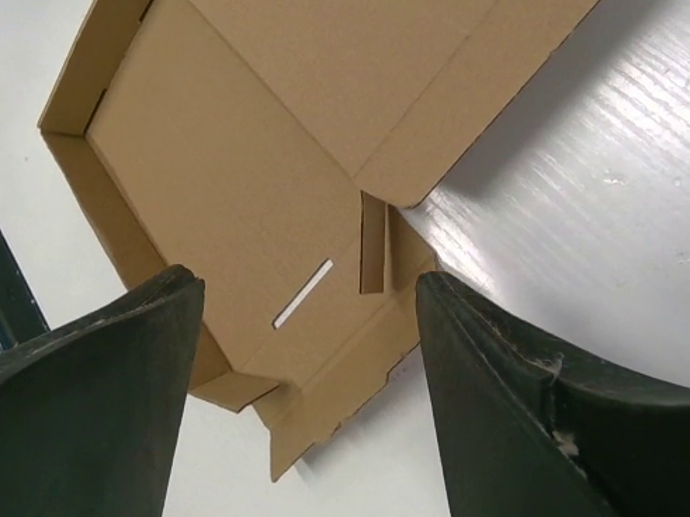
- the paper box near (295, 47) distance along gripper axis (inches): 5
